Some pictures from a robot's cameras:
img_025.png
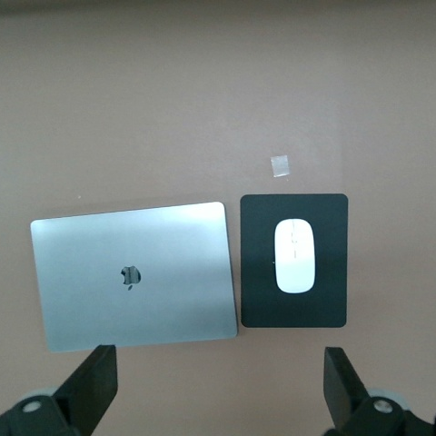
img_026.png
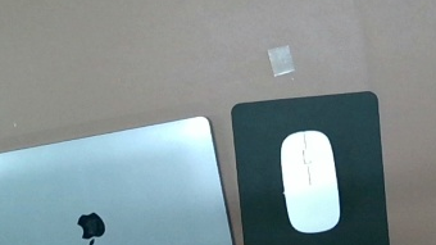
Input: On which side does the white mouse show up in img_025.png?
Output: Right
